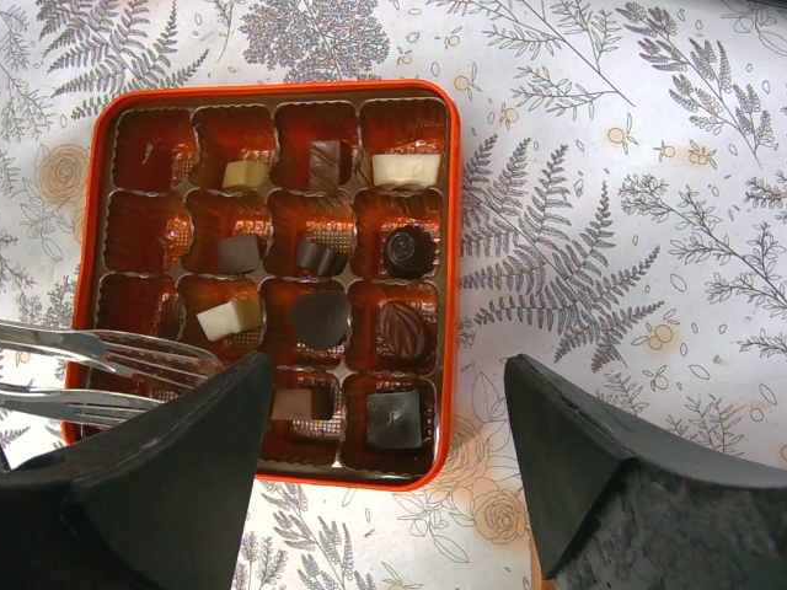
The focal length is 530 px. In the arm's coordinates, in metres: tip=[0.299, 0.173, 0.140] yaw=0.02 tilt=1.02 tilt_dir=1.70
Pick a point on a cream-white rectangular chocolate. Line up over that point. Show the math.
Cream-white rectangular chocolate: at (230, 318)
Going straight down, the gripper lands at: (424, 370)
Error right in the image ≈ -0.098 m
Error up in the image ≈ 0.026 m
Image right, in the arm's axes = (cos(yaw), sin(yaw)) = (cos(0.02), sin(0.02)) = (1.000, 0.020)
Image up, in the arm's axes = (-sin(yaw), cos(yaw)) = (-0.020, 1.000)
Move = error right × image right + error up × image up = -0.098 × (1.000, 0.020) + 0.026 × (-0.020, 1.000) = (-0.099, 0.024) m
Goal = tip + move = (0.299, 0.173) + (-0.099, 0.024) = (0.200, 0.197) m
Distance to move = √((-0.099)² + 0.024²) = 0.102 m
Lined up to begin with (within 0.02 m)? 0.102 ≥ 0.02, so no
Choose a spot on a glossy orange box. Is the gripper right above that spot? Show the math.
Glossy orange box: at (169, 138)
Going straight down, the gripper lands at: (424, 370)
Error right in the image ≈ -0.142 m
Error up in the image ≈ 0.129 m
Image right, in the arm's axes = (cos(yaw), sin(yaw)) = (cos(0.02), sin(0.02)) = (1.000, 0.020)
Image up, in the arm's axes = (-sin(yaw), cos(yaw)) = (-0.020, 1.000)
Move = error right × image right + error up × image up = -0.142 × (1.000, 0.020) + 0.129 × (-0.020, 1.000) = (-0.145, 0.126) m
Goal = tip + move = (0.299, 0.173) + (-0.145, 0.126) = (0.154, 0.299) m
Distance to move = √((-0.145)² + 0.126²) = 0.192 m
Lined up (within 0.02 m)? 0.192 ≥ 0.02, so no
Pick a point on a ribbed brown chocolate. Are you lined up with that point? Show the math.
Ribbed brown chocolate: at (408, 338)
Going straight down, the gripper lands at: (424, 370)
Error right in the image ≈ -0.011 m
Error up in the image ≈ 0.017 m
Image right, in the arm's axes = (cos(yaw), sin(yaw)) = (cos(0.02), sin(0.02)) = (1.000, 0.020)
Image up, in the arm's axes = (-sin(yaw), cos(yaw)) = (-0.020, 1.000)
Move = error right × image right + error up × image up = -0.011 × (1.000, 0.020) + 0.017 × (-0.020, 1.000) = (-0.011, 0.017) m
Goal = tip + move = (0.299, 0.173) + (-0.011, 0.017) = (0.288, 0.190) m
Distance to move = √((-0.011)² + 0.017²) = 0.02025 m
Lined up (within 0.02 m)? 0.02025 ≥ 0.02, so no
